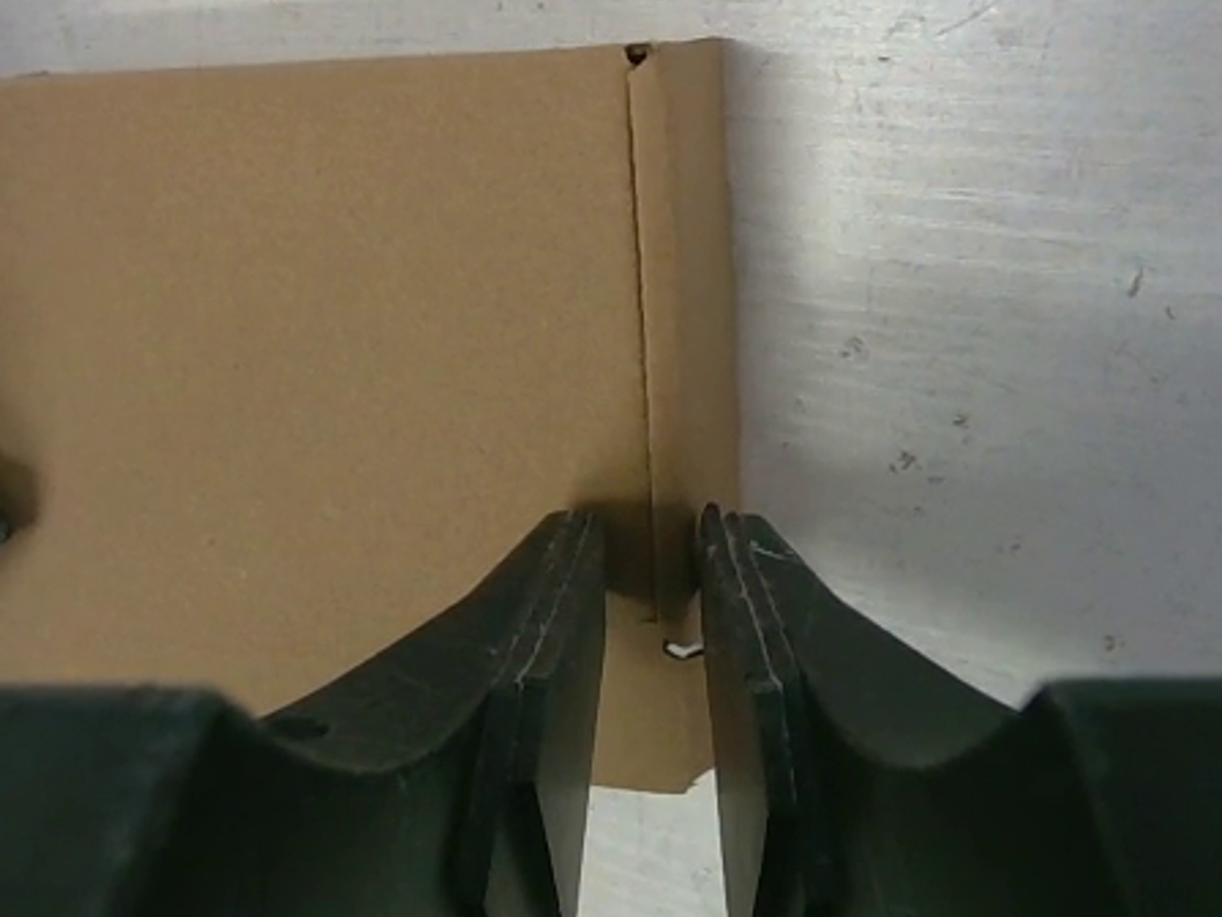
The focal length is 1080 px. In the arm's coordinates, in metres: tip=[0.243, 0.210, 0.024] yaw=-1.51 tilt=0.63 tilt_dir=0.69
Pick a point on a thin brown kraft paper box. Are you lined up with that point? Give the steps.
Thin brown kraft paper box: at (301, 328)
Going straight down, the gripper lands at: (636, 486)
Offset right in the picture ≈ -0.048 m
Offset up in the picture ≈ 0.019 m
Picture right, in the arm's axes = (cos(yaw), sin(yaw)) = (cos(-1.51), sin(-1.51)) = (0.061, -0.998)
Picture up, in the arm's axes = (-sin(yaw), cos(yaw)) = (0.998, 0.061)
Move = offset right × picture right + offset up × picture up = -0.048 × (0.061, -0.998) + 0.019 × (0.998, 0.061) = (0.016, 0.049) m
Target = tip + move = (0.243, 0.210) + (0.016, 0.049) = (0.259, 0.259) m
Length of the move = √(0.016² + 0.049²) = 0.052 m
Lined up (within 0.02 m)? 0.052 ≥ 0.02, so no
